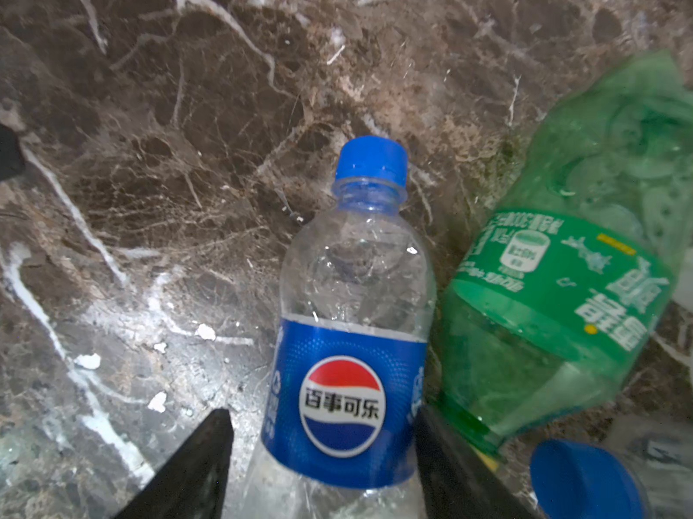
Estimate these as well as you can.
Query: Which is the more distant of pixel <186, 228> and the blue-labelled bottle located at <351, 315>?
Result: Pixel <186, 228> is farther.
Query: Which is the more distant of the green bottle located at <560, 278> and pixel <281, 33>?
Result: Pixel <281, 33> is farther.
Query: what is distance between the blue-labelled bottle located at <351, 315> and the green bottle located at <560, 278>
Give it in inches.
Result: About 2.6 inches apart.
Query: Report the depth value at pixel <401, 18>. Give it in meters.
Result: Maybe 0.150 meters.
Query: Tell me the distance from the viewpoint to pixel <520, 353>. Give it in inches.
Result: Around 4.0 inches.
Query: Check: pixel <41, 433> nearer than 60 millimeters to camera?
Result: No.
